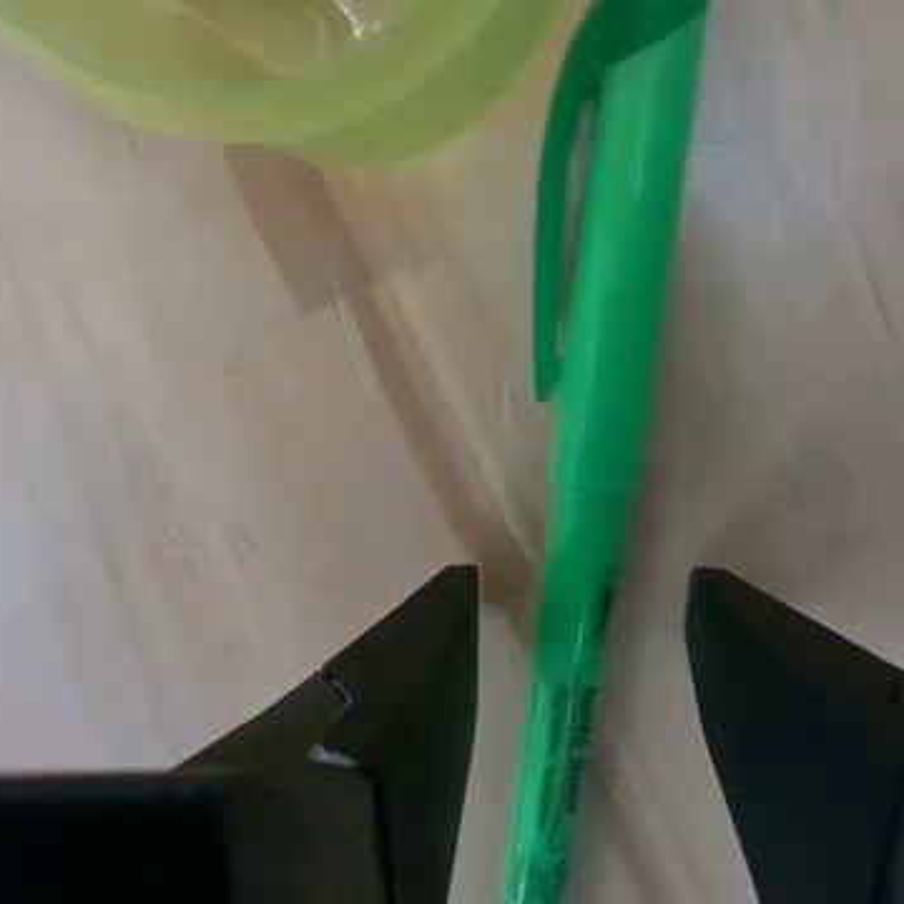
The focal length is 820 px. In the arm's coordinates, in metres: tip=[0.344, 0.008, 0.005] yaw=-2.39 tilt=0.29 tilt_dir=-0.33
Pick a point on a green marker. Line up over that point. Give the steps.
Green marker: pixel (631, 71)
Going straight down, the gripper lands at: (586, 602)
Error right in the image: about 0.004 m
Error up in the image: about 0.065 m
Image right, in the arm's axes = (cos(yaw), sin(yaw)) = (cos(-2.39), sin(-2.39)) = (-0.731, -0.683)
Image up, in the arm's axes = (-sin(yaw), cos(yaw)) = (0.683, -0.731)
Move = error right * image right + error up * image up = 0.004 * (-0.731, -0.683) + 0.065 * (0.683, -0.731) = (0.041, -0.050) m
Goal = tip + move = (0.344, 0.008) + (0.041, -0.050) = (0.385, -0.042) m
Length of the move = sqrt(0.041^2 + (-0.050)^2) = 0.065 m
Lined up already (within 0.02 m)? 0.065 >= 0.02, so no
